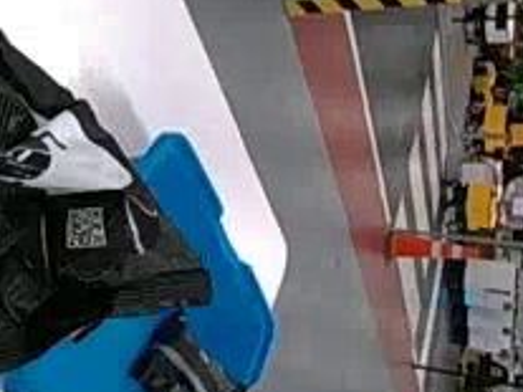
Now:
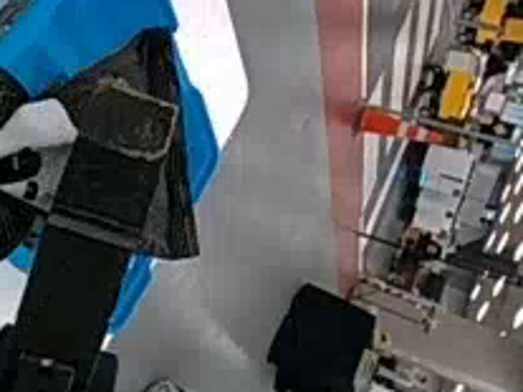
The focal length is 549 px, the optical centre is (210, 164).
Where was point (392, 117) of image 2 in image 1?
[422, 238]
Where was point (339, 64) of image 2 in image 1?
[358, 194]
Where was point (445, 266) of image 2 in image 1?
[516, 390]
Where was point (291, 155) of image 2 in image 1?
[329, 293]
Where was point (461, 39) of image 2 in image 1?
[470, 151]
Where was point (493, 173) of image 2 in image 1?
out of view
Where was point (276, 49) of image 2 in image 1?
[296, 191]
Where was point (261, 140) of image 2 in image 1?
[296, 283]
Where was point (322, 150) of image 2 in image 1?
[358, 283]
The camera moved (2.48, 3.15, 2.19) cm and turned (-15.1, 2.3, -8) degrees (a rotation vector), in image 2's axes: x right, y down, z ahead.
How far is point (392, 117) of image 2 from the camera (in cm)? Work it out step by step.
Same point in image 1: (422, 238)
Lens distortion: small
Corrected for the turn = (422, 238) rotated by (15.1, -2.3, 8) degrees = (394, 120)
Disparity in y = 120 − 117 = 3 px, too small to triangulate
Depth ≈ 490.4 cm
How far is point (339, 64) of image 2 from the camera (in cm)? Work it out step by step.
Same point in image 1: (358, 194)
Lens distortion: small
Corrected for the turn = (358, 194) rotated by (15.1, -2.3, 8) degrees = (341, 68)
Disparity in y = 68 − 64 = 4 px, too small to triangulate
Depth ≈ 407.7 cm
